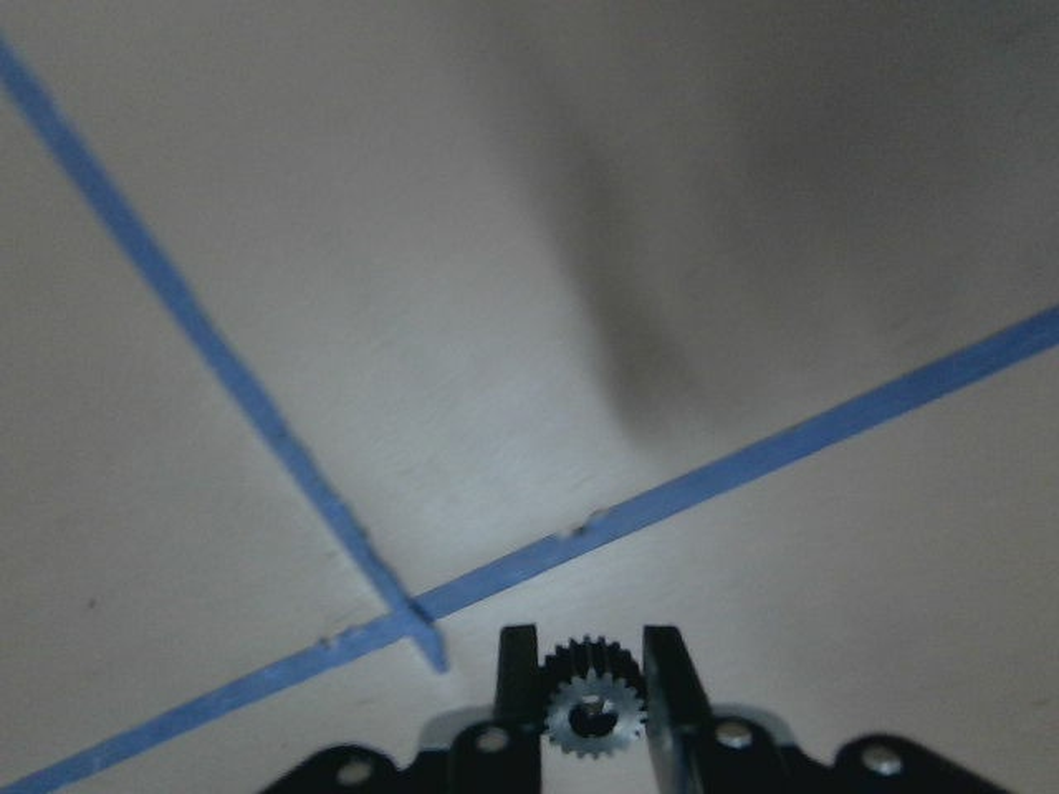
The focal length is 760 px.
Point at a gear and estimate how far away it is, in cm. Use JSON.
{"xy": [593, 712], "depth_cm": 15.1}
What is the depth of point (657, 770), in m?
0.141
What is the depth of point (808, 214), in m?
0.182
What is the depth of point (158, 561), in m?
0.233
